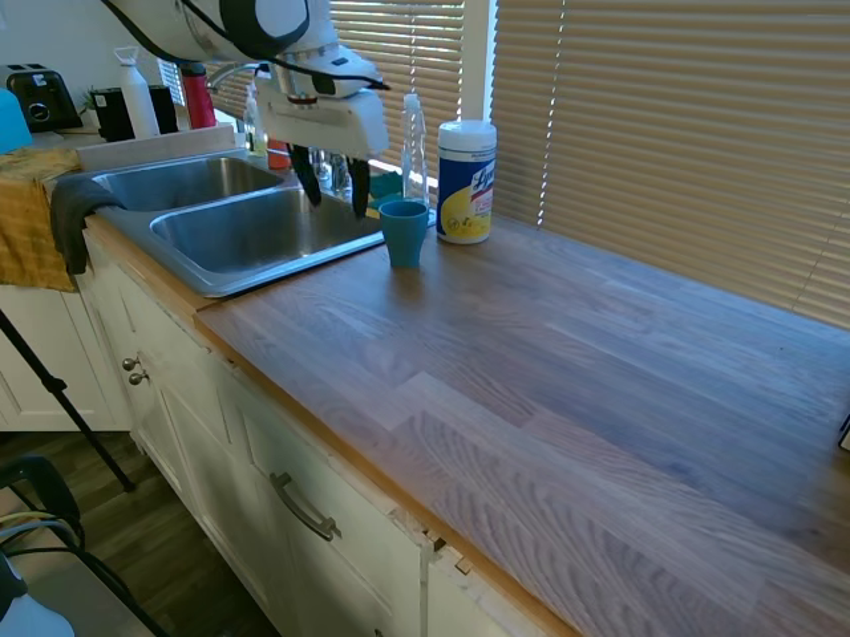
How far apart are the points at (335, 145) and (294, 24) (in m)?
0.152
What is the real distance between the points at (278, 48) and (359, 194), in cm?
21.1
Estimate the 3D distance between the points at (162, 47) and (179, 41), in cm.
3.3
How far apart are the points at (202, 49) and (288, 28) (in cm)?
8.8
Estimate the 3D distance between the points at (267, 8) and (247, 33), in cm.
3.0
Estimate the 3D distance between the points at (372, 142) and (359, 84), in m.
0.064
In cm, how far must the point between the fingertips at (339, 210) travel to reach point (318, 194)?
4.3
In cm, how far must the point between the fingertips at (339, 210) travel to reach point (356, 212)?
4.8
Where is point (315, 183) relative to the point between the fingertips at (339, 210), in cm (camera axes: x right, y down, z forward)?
-3.4, -3.8, 0.1
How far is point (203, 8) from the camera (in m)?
0.473
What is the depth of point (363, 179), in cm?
68.2
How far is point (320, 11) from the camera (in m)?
0.563
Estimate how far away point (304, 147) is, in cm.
71.0
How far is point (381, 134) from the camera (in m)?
0.619
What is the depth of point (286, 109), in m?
0.664
